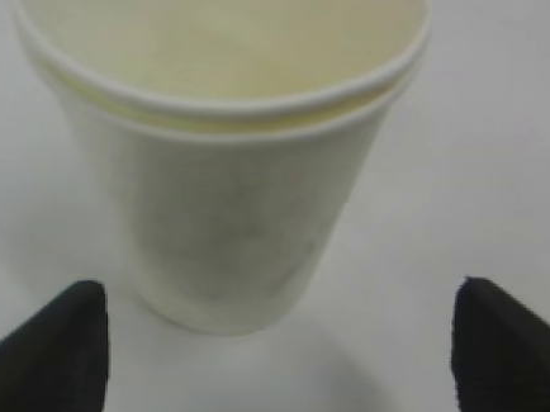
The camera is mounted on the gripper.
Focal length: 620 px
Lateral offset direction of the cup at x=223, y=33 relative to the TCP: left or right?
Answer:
Left, no doubt.
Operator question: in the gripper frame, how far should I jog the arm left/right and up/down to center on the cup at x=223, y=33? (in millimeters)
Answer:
Move 13 mm to the left and 49 mm up.
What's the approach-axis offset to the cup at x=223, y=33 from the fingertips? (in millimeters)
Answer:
Approx. 44 mm.
